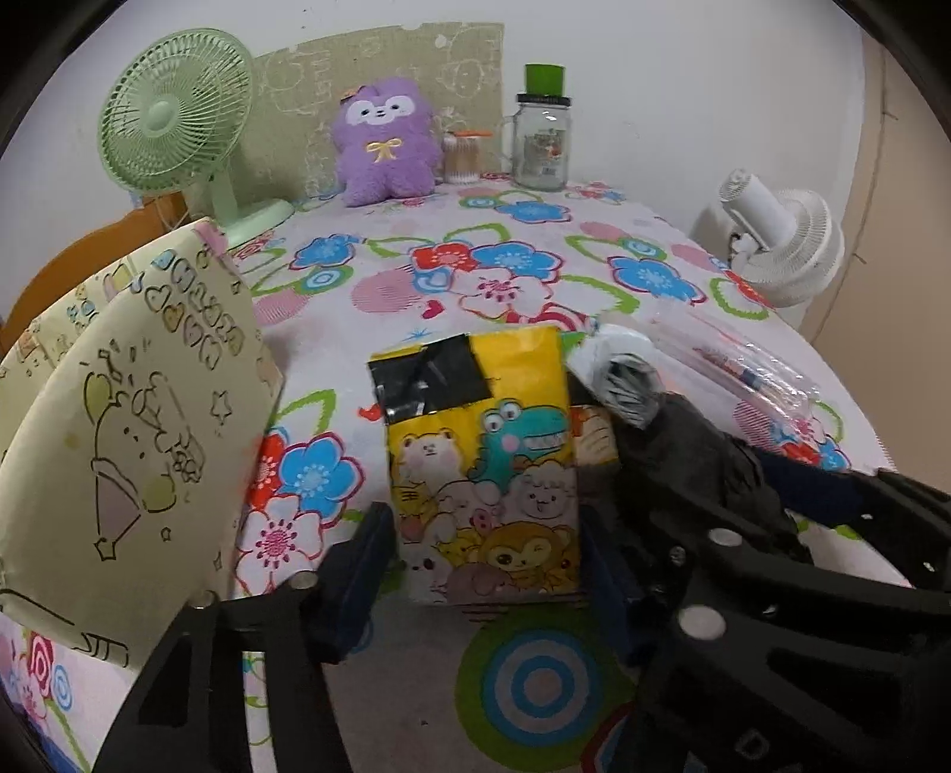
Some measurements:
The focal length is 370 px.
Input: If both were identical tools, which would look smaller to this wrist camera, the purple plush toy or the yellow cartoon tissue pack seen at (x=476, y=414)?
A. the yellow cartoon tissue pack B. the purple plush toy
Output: B. the purple plush toy
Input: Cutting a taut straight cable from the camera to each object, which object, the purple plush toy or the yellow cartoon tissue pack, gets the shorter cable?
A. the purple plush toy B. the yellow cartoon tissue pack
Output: B. the yellow cartoon tissue pack
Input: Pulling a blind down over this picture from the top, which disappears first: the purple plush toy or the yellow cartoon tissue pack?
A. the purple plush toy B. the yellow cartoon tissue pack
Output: A. the purple plush toy
